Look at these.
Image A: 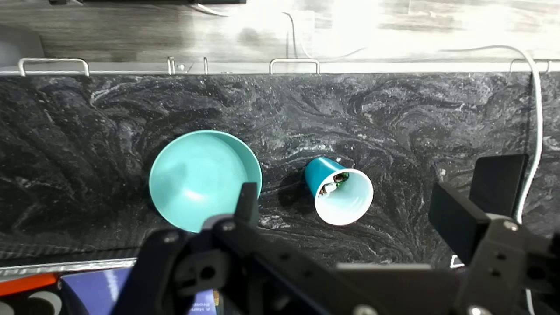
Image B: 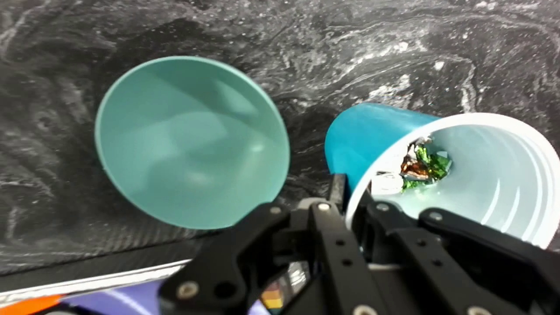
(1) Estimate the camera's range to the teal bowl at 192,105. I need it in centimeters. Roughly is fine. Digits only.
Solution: 32
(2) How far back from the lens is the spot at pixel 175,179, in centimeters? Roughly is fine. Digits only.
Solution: 35
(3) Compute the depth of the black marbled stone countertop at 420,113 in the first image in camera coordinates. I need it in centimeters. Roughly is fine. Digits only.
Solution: 63
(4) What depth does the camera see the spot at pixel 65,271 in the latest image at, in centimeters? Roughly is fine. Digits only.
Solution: 41
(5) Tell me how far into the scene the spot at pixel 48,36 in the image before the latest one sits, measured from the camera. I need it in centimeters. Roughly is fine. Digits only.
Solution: 106
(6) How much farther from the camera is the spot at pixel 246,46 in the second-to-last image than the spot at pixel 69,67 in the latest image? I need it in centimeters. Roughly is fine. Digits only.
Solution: 90
